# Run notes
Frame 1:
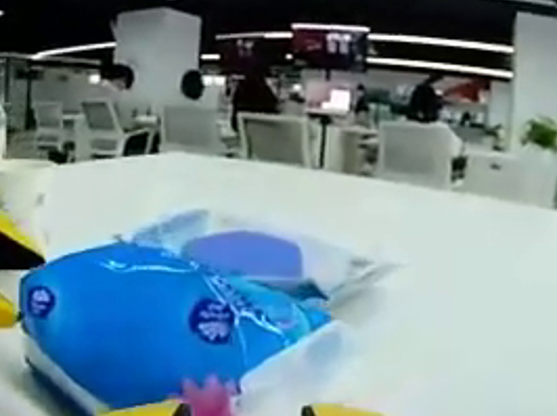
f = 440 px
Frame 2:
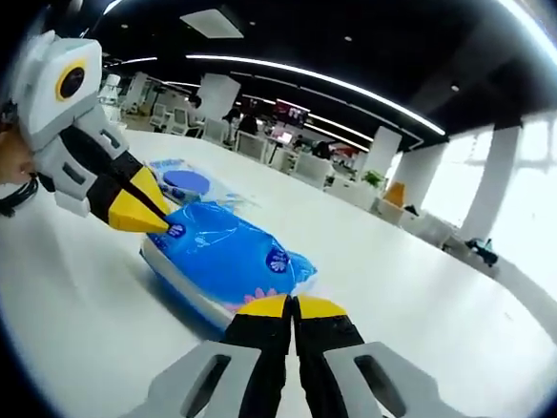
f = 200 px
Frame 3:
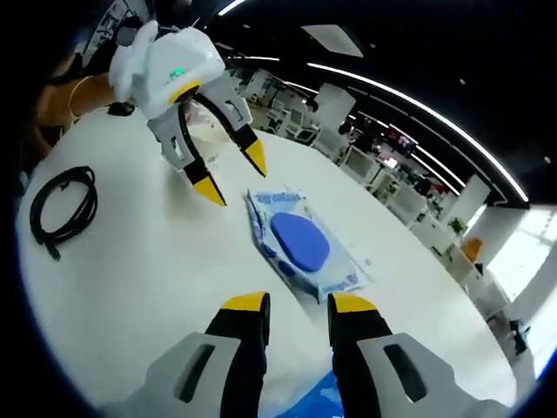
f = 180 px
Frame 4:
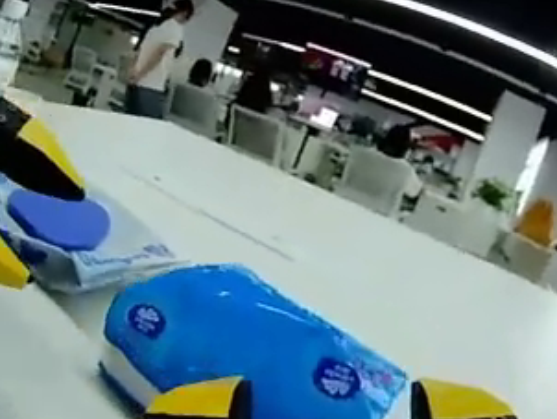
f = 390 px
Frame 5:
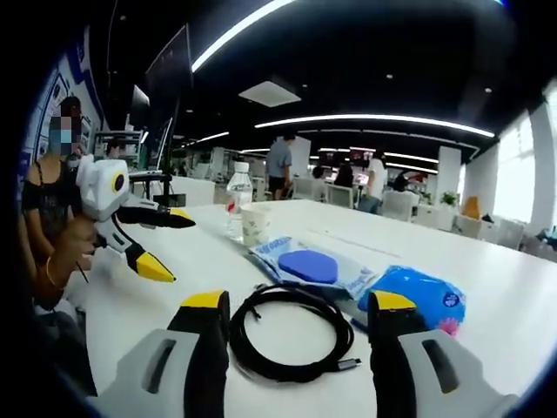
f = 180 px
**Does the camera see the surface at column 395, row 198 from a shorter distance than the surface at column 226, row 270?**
No

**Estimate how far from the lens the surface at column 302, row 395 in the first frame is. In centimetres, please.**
16.5

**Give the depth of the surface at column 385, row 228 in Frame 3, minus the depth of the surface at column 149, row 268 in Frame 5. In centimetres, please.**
42.3

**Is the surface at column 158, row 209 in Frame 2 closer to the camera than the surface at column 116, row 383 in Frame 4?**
Yes

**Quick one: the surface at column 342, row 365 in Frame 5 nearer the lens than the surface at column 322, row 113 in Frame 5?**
Yes

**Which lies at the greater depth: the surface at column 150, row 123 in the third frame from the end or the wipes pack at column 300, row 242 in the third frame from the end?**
wipes pack at column 300, row 242 in the third frame from the end

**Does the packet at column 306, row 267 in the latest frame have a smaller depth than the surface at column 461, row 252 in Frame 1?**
Yes

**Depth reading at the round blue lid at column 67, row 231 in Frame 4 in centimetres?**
26.1

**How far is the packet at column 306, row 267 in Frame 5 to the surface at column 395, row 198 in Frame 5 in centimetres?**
274.9

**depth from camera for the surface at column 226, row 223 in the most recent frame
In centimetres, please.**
53.3

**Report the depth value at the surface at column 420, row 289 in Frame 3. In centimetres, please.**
36.0

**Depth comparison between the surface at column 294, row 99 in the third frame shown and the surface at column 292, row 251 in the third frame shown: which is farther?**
surface at column 294, row 99 in the third frame shown

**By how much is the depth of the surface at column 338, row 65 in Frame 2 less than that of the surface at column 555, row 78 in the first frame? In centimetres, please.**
151.0

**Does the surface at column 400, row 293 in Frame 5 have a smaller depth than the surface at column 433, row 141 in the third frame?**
Yes

